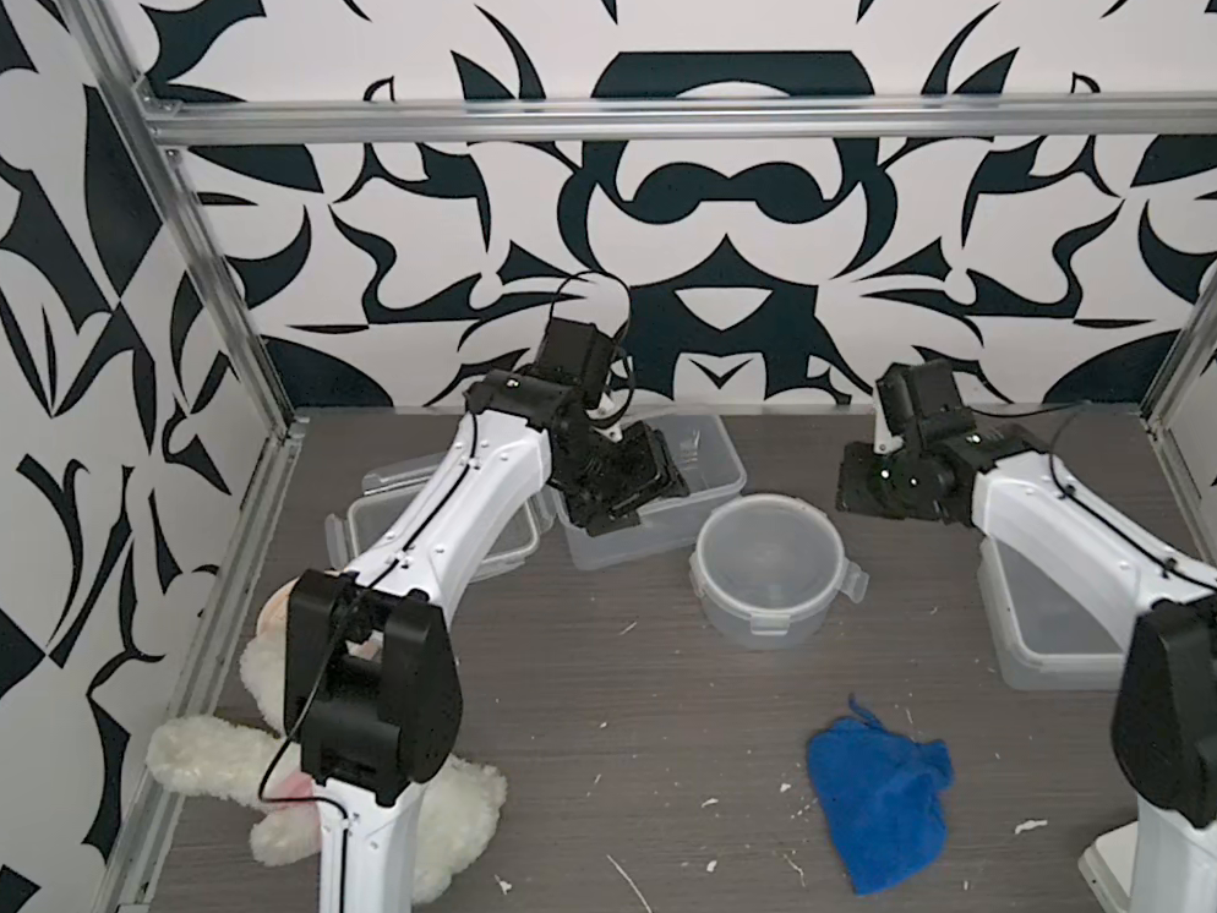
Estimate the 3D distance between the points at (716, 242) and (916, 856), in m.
0.694
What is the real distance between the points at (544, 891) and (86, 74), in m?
0.887
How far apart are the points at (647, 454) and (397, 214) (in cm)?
45.5
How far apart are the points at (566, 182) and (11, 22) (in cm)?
50.3
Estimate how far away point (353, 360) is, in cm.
121.2
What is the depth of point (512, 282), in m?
1.118
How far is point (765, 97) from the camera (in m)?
0.944
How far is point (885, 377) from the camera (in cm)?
78.0
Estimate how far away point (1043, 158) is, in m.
1.008
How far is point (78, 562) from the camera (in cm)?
87.5
